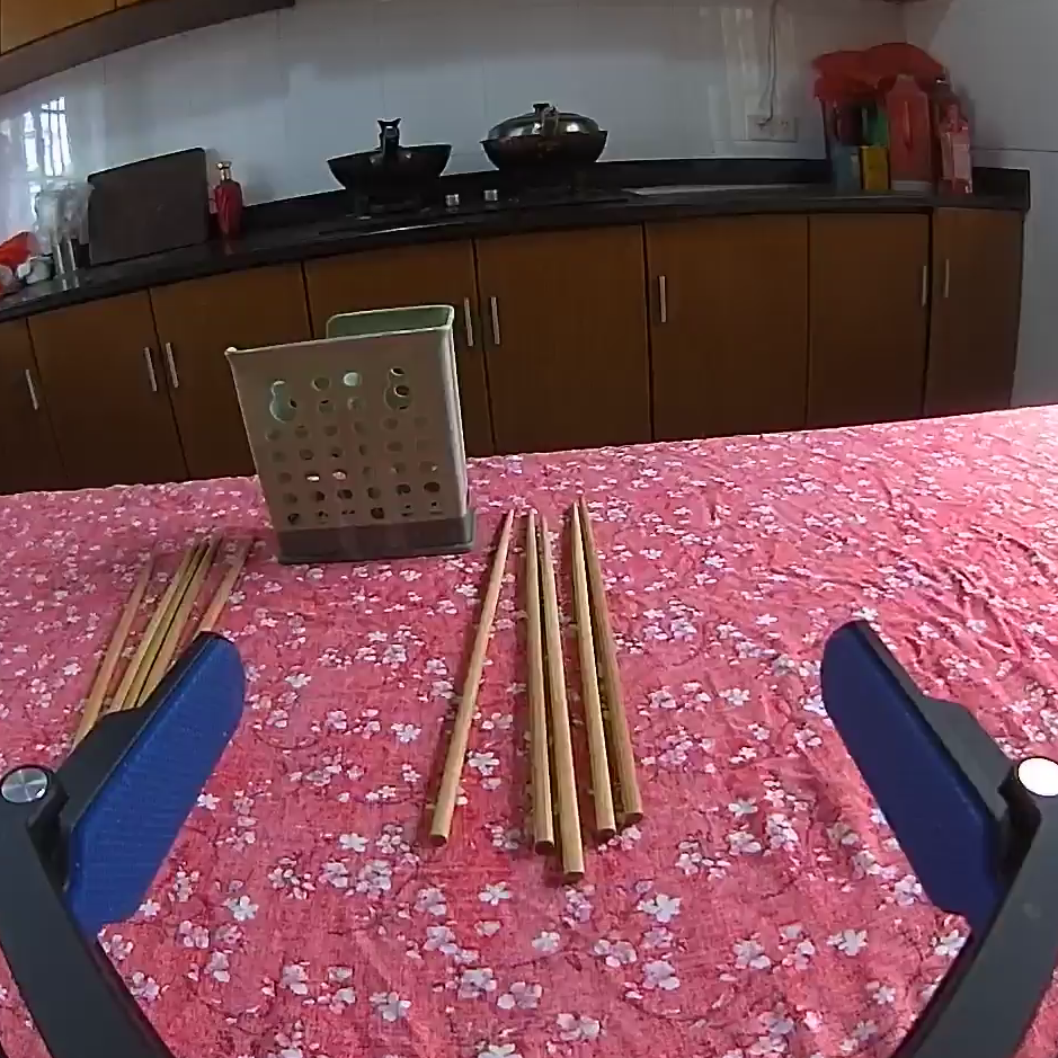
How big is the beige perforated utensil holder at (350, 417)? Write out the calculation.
Real size ≈ 15.4 cm
Opposite edges: (338, 317), (362, 559)
Size in pixels = √((362 − 338)² + (559 − 317)²) = 243 px
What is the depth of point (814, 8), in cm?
182.4
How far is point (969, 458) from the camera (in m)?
0.491
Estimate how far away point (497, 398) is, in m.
1.574
